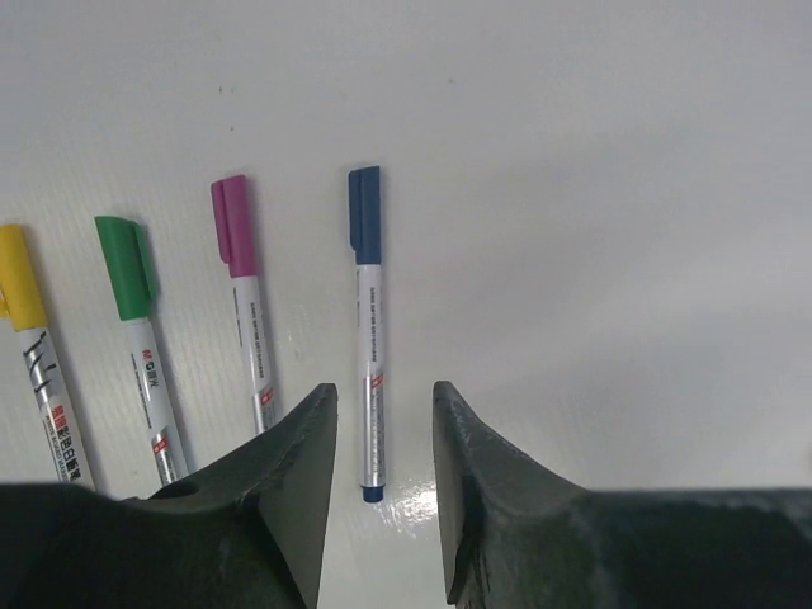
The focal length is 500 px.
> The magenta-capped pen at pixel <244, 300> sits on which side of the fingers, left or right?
That's left.
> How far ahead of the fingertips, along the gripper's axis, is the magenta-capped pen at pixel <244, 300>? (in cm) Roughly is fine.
It's 5 cm.
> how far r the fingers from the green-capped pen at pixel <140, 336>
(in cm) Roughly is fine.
11 cm.
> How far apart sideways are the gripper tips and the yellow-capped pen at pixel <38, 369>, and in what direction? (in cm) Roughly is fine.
About 14 cm left, I think.
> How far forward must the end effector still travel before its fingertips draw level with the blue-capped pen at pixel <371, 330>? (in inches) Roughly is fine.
2 in ahead.
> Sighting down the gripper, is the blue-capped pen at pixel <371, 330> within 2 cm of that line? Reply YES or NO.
NO
